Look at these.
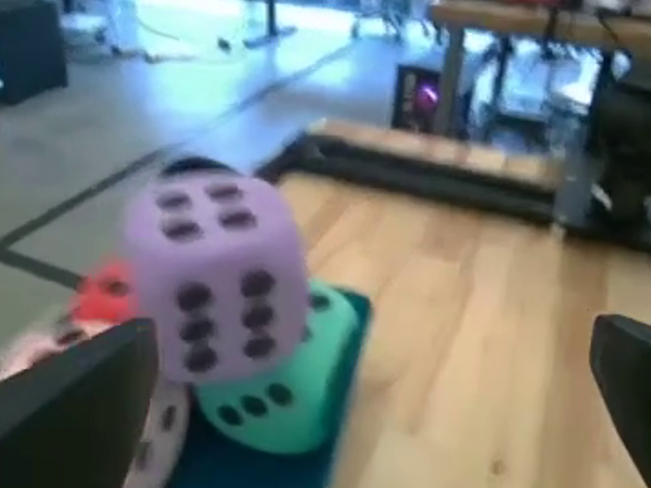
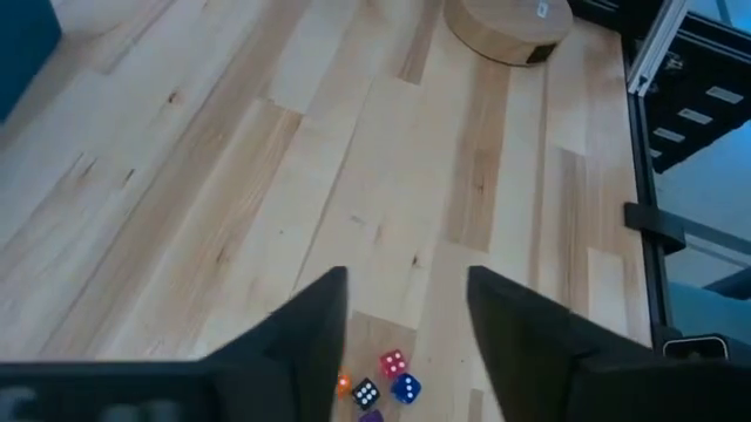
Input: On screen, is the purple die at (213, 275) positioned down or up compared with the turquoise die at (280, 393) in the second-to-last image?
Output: up
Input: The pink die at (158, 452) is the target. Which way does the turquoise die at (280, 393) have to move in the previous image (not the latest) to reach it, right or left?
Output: left
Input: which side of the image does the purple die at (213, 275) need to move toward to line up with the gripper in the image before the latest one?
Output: right
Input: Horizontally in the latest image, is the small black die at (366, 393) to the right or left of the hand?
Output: left
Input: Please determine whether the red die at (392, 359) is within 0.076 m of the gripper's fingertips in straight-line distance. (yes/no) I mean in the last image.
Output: no
